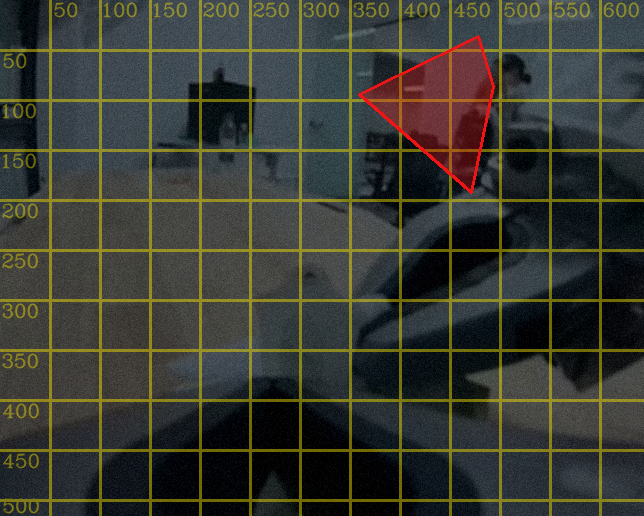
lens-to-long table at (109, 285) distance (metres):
0.31
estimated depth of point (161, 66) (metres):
2.49
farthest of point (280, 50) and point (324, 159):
point (324, 159)
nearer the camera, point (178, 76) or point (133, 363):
point (133, 363)
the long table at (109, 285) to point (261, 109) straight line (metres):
3.37
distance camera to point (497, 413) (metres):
0.24
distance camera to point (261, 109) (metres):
3.24
